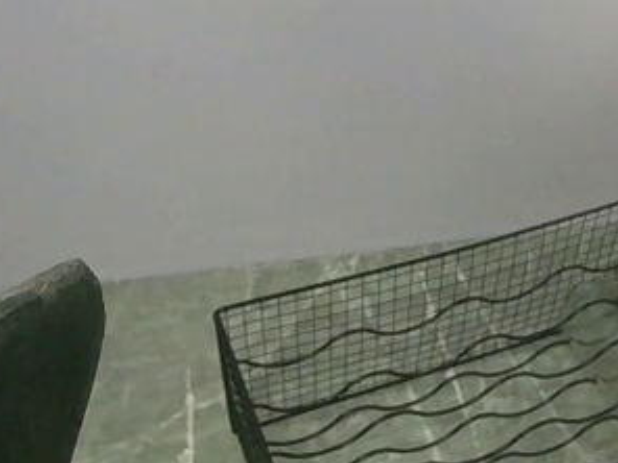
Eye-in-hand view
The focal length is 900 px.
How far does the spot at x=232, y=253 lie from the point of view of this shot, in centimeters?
88.1

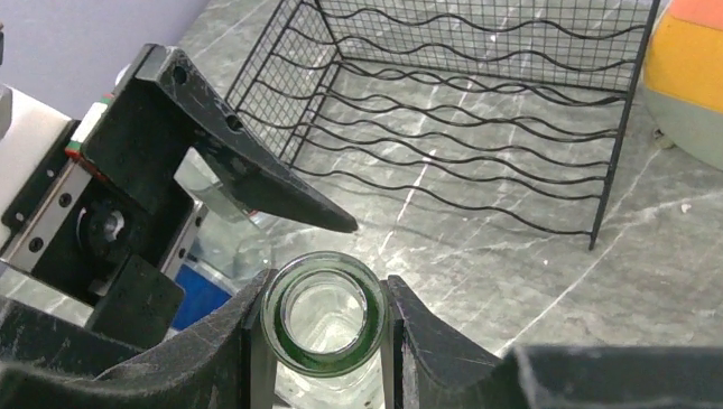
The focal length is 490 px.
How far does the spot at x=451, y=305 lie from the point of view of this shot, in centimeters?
49.1

